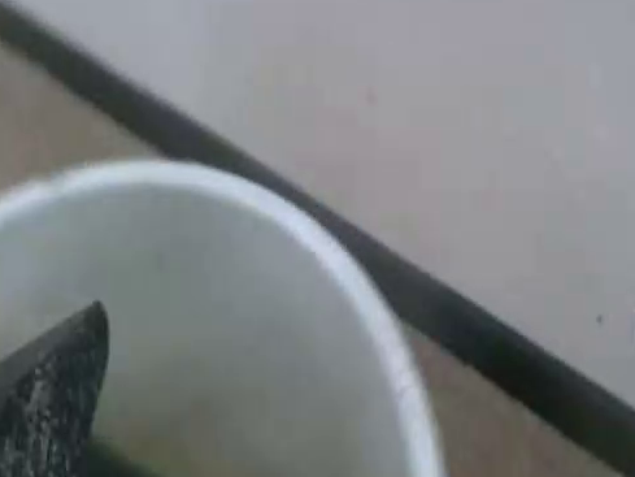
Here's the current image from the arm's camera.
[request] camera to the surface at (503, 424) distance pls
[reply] Estimated at 0.515 meters.
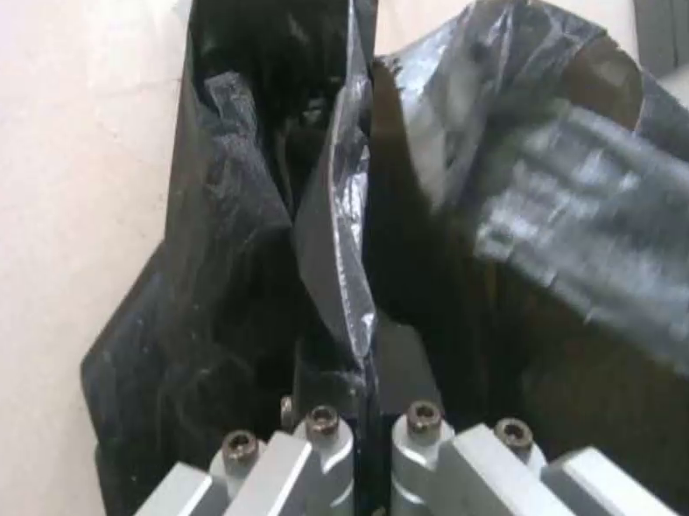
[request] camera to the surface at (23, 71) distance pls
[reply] Estimated at 0.254 meters.
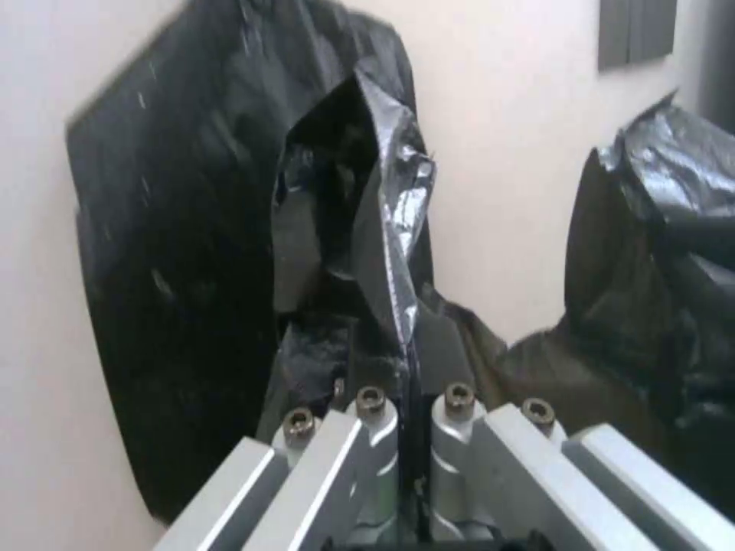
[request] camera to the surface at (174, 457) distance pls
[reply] Estimated at 0.281 meters.
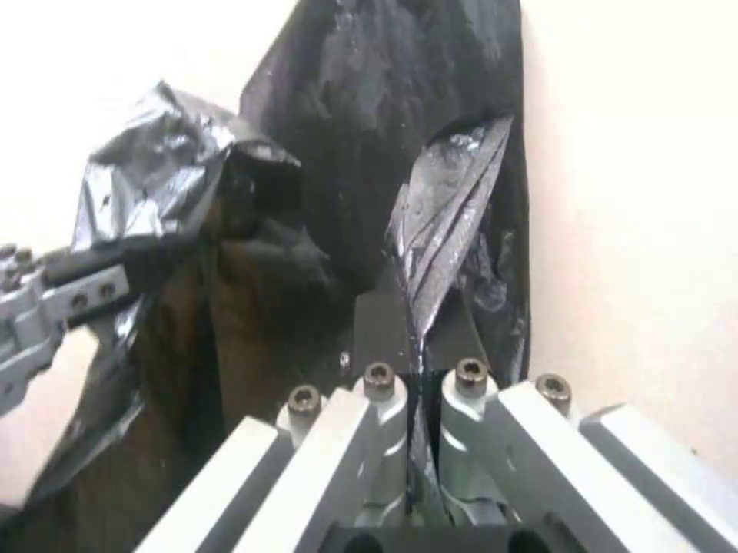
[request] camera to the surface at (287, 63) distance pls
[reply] Estimated at 0.318 meters.
